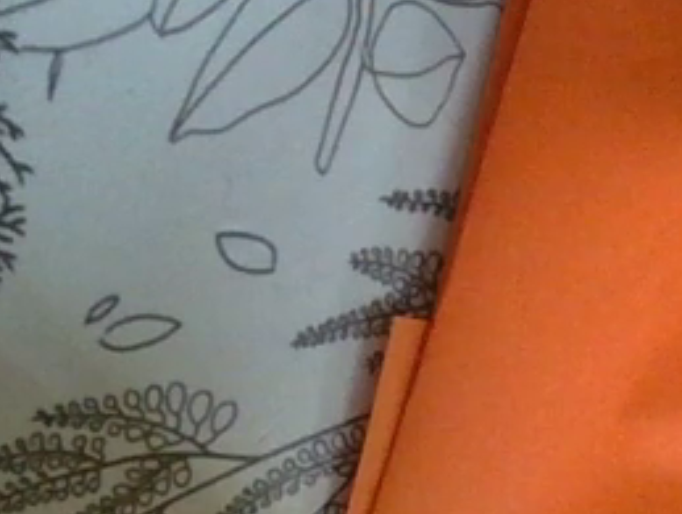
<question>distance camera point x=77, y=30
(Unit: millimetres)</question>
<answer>Maybe 69 millimetres.</answer>
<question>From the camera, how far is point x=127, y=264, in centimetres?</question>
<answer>It's roughly 7.4 centimetres from the lens.</answer>
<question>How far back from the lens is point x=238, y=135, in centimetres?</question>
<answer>Looks like 7.7 centimetres.</answer>
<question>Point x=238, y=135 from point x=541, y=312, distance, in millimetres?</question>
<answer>I'd say 34 millimetres.</answer>
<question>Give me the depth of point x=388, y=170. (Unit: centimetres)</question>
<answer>That's 8.5 centimetres.</answer>
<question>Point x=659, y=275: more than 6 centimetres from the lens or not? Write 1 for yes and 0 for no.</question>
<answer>1</answer>
